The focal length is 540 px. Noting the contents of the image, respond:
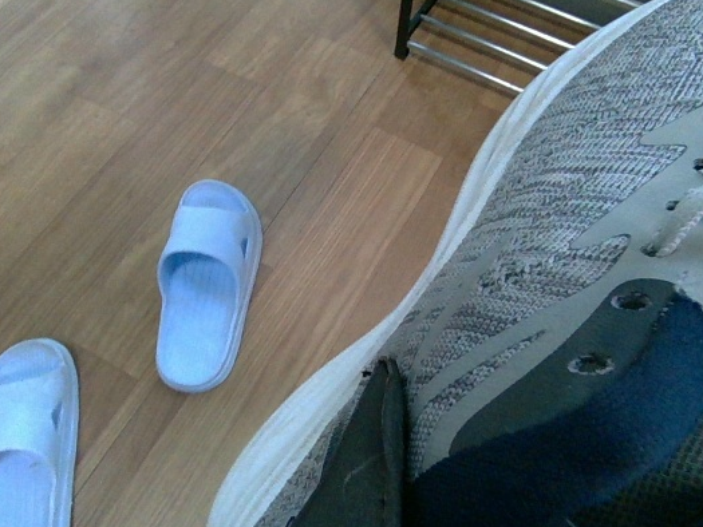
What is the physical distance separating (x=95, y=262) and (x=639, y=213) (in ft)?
2.027

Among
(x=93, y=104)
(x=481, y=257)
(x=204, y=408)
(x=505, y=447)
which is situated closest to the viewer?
(x=505, y=447)

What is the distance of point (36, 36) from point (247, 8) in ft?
1.015

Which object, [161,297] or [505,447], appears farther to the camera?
[161,297]

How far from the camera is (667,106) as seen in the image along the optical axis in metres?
0.117

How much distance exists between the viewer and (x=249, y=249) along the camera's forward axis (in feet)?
1.928

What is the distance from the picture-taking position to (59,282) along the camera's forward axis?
595mm

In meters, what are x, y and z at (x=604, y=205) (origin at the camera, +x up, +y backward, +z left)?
(0.011, -0.098, -0.047)

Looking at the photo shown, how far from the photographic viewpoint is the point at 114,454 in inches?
20.11

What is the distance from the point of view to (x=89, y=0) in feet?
2.674

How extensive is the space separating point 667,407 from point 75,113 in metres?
0.798

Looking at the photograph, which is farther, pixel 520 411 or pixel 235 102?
pixel 235 102

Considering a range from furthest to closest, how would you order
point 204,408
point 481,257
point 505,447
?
point 204,408 > point 481,257 > point 505,447

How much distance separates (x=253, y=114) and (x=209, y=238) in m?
0.242

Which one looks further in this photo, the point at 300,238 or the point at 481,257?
the point at 300,238

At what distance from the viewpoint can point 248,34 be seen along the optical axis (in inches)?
30.69

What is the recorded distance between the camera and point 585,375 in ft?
0.203

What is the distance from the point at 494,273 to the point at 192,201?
0.536 metres

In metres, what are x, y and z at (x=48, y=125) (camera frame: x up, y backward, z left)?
(0.183, -0.703, 0.401)

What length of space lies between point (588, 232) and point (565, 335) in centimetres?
2.9

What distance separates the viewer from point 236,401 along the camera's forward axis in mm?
533

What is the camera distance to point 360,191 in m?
0.653

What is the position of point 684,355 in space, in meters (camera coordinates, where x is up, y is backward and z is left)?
(-0.011, -0.061, -0.038)
